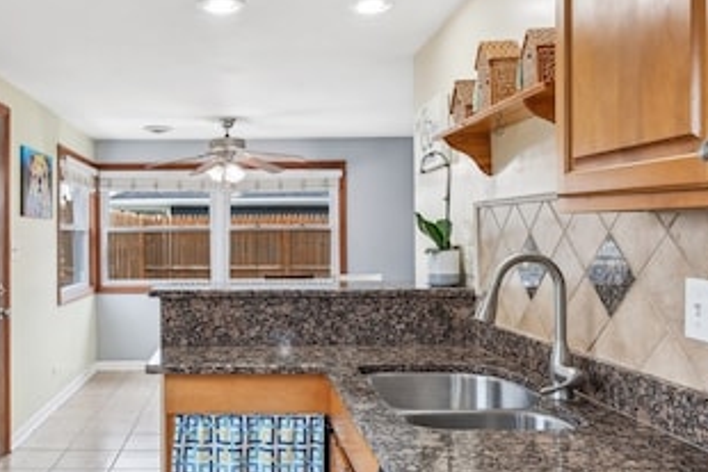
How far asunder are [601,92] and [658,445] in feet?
2.30

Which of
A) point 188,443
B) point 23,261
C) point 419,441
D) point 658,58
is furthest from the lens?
point 23,261

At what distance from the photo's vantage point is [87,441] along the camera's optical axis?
417 centimetres

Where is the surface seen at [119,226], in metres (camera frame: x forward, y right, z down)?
(6.48, -2.24, -0.09)

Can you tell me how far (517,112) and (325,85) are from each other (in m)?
2.40

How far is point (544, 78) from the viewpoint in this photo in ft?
5.83

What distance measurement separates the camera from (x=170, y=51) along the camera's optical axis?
135 inches

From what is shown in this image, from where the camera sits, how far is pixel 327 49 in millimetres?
3554

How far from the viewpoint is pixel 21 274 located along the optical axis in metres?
4.21

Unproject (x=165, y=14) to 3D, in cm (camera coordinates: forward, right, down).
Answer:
(286, -79, -92)

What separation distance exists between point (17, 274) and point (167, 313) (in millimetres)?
2104

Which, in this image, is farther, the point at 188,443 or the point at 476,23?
the point at 476,23

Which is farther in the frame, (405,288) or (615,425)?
(405,288)

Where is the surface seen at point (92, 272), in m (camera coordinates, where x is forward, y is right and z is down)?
(6.26, -2.43, 0.34)

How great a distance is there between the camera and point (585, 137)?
4.38 ft

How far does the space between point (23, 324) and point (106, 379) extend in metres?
1.80

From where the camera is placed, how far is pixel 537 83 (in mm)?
1781

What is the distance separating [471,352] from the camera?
102 inches

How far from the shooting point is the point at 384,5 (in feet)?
9.49

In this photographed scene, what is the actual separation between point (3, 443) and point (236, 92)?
2.56 m

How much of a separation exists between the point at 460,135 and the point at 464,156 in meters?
0.34

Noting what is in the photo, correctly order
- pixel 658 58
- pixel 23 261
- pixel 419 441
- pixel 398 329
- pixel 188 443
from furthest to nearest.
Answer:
pixel 23 261, pixel 398 329, pixel 188 443, pixel 419 441, pixel 658 58
